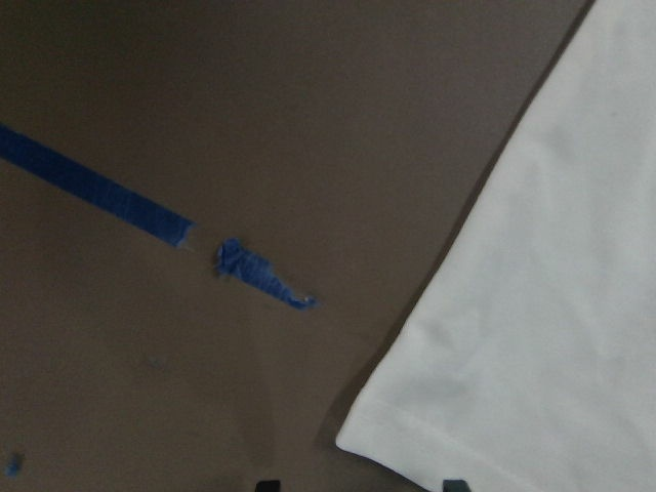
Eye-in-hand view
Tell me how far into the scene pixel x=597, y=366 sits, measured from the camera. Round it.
0.17 m.
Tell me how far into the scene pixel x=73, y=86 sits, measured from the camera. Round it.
0.15 m.
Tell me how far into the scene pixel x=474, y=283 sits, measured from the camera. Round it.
0.16 m.
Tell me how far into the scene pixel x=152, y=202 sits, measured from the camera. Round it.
0.16 m.
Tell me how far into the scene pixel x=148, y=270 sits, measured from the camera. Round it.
0.16 m.
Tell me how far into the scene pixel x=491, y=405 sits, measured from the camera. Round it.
0.17 m.
